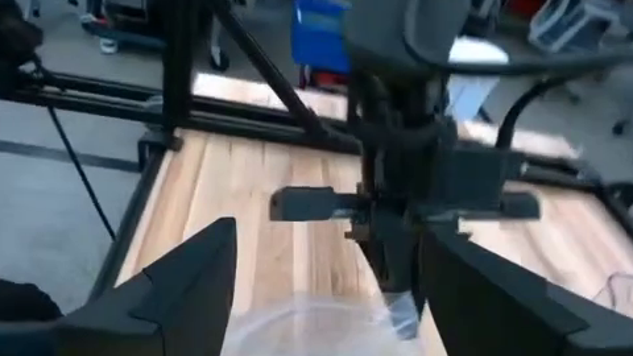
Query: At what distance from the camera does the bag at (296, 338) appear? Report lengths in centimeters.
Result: 43.0 centimeters from the camera.
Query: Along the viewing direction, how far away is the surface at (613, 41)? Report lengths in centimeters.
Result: It's about 348.5 centimeters away.
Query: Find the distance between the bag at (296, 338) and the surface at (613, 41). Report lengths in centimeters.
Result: About 406.8 centimeters apart.
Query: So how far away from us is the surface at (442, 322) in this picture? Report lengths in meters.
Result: Close to 0.095 meters.
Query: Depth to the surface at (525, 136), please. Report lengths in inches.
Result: The camera is 33.9 inches from the surface at (525, 136).
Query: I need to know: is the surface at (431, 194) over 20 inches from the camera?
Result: No.
